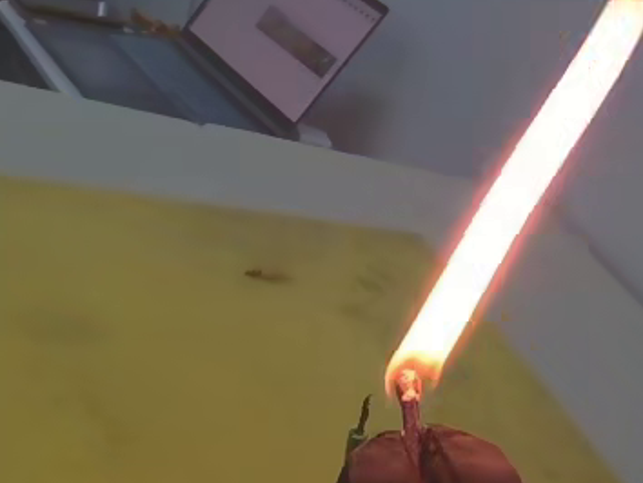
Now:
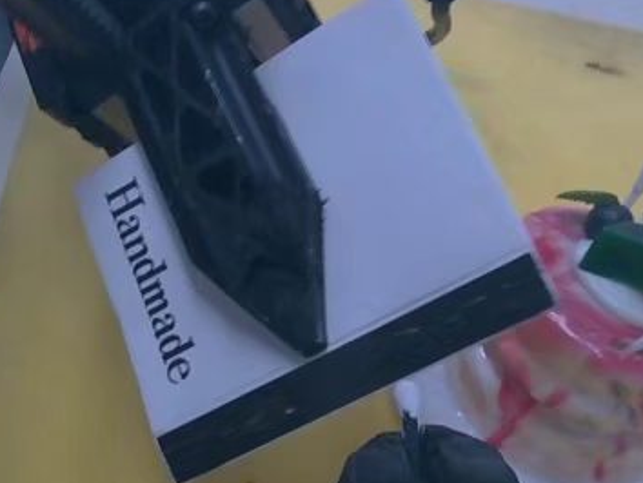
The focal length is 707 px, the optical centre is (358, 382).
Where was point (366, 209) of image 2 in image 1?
out of view
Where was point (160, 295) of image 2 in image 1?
out of view
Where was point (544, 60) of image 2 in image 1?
[190, 275]
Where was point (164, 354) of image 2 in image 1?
out of view
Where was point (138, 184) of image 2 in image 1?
out of view
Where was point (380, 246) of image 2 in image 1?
out of view
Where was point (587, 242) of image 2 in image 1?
out of view
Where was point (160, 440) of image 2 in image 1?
out of view
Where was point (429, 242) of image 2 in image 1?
out of view
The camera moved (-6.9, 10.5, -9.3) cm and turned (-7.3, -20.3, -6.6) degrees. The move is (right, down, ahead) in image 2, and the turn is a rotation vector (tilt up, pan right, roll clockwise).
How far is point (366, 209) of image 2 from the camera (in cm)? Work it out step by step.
Same point in image 1: out of view, so can't triangulate
Depth: about 12.2 cm
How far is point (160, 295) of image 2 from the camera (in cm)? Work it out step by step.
Same point in image 1: out of view, so can't triangulate
Depth: about 13.6 cm
